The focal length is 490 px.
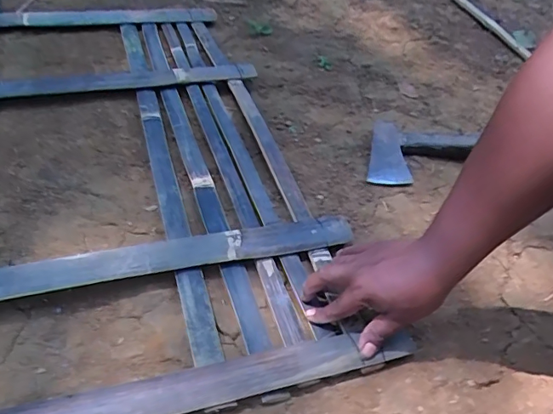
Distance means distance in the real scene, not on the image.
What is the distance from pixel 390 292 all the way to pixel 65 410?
1.048 feet

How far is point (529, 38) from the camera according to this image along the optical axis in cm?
109.4

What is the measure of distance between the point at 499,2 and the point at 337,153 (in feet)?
2.701

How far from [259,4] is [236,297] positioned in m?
0.834

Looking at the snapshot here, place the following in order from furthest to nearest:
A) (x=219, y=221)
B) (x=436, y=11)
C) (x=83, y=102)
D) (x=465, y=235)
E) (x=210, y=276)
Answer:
(x=436, y=11) > (x=83, y=102) > (x=219, y=221) > (x=210, y=276) > (x=465, y=235)

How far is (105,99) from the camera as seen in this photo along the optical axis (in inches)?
31.88

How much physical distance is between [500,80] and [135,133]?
728 millimetres

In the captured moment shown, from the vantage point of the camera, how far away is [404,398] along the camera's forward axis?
504 mm

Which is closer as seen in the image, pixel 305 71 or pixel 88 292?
pixel 88 292

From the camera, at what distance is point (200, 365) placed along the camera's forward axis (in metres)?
0.487

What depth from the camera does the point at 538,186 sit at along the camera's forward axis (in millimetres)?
389

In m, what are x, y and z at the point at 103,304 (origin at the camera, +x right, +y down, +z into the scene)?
(-0.197, 0.111, 0.551)

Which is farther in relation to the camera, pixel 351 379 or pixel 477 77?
pixel 477 77

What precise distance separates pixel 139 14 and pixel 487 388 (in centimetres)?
96.7

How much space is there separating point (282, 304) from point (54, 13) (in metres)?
0.806

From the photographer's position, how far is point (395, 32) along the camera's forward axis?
1.078 meters

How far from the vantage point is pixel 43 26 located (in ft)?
3.084

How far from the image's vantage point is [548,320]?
1.943 feet

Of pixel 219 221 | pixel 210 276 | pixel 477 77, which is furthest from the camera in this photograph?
pixel 477 77

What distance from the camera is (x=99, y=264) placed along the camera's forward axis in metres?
0.541

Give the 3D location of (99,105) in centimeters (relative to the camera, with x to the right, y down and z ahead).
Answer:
(-29.3, -16.7, 79.7)

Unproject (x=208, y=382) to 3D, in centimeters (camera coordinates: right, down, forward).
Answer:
(-6.5, 16.9, 47.0)

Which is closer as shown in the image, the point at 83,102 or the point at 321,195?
the point at 321,195
